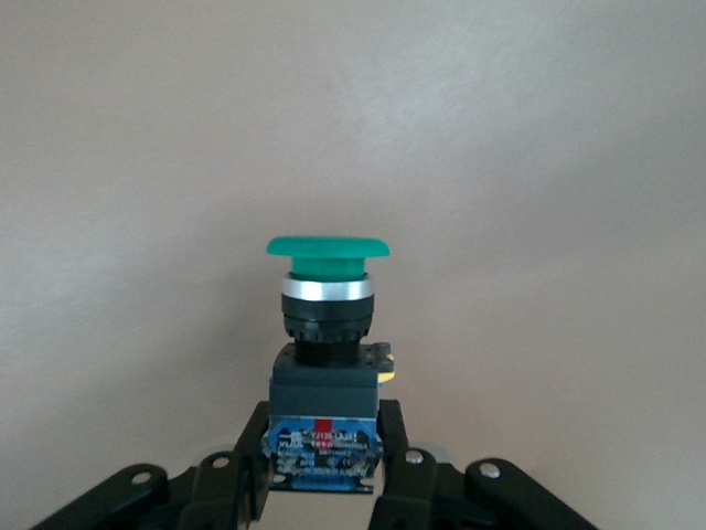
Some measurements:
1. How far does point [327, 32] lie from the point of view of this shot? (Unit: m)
0.261 metres.
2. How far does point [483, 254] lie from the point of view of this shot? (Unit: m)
0.296 metres.
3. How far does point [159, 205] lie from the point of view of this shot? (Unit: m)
0.281 metres.
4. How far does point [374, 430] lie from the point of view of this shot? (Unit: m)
0.130 metres.
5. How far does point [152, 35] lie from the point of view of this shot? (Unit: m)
0.258 metres.
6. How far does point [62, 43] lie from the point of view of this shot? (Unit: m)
0.257 metres.
